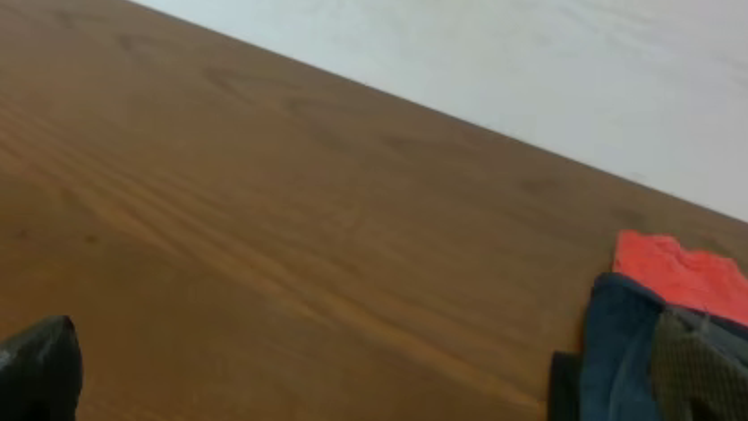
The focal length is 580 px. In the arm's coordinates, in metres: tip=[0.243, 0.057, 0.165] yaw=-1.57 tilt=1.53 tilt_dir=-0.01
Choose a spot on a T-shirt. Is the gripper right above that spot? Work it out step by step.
T-shirt: at (739, 303)
Where the gripper would land: below the picture
Error right in the picture ≈ 0.322 m
Error up in the picture ≈ 0.266 m
Picture right, in the arm's axes = (cos(yaw), sin(yaw)) = (cos(-1.57), sin(-1.57)) = (0.001, -1.000)
Picture up, in the arm's axes = (-sin(yaw), cos(yaw)) = (1.000, 0.001)
Move = error right × picture right + error up × picture up = 0.322 × (0.001, -1.000) + 0.266 × (1.000, 0.001) = (0.266, -0.322) m
Goal = tip + move = (0.243, 0.057) + (0.266, -0.322) = (0.509, -0.265) m
Distance to move = √(0.266² + (-0.322)²) = 0.418 m
Lined up (within 0.02 m)? 0.418 ≥ 0.02, so no
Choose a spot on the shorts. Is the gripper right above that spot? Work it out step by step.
Shorts: at (620, 364)
Where the gripper would land: below the picture
Error right in the picture ≈ 0.180 m
Error up in the picture ≈ 0.169 m
Picture right, in the arm's axes = (cos(yaw), sin(yaw)) = (cos(-1.57), sin(-1.57)) = (0.001, -1.000)
Picture up, in the arm's axes = (-sin(yaw), cos(yaw)) = (1.000, 0.001)
Move = error right × picture right + error up × picture up = 0.180 × (0.001, -1.000) + 0.169 × (1.000, 0.001) = (0.169, -0.180) m
Goal = tip + move = (0.243, 0.057) + (0.169, -0.180) = (0.412, -0.123) m
Distance to move = √(0.169² + (-0.180)²) = 0.247 m
Lined up (within 0.02 m)? 0.247 ≥ 0.02, so no
